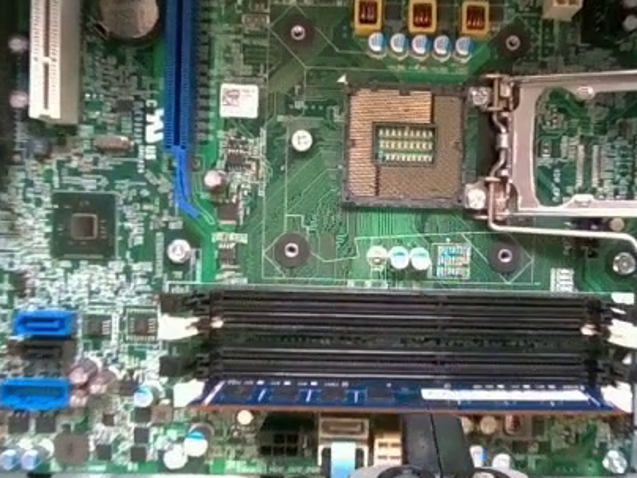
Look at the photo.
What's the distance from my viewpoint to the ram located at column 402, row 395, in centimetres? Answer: 20.4
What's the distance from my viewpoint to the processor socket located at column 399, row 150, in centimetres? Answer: 21.7
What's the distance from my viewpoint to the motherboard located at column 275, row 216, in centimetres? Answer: 21.6
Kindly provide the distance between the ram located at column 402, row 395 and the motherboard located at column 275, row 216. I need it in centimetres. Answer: 7.4
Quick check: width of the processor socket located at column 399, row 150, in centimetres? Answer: 4.0
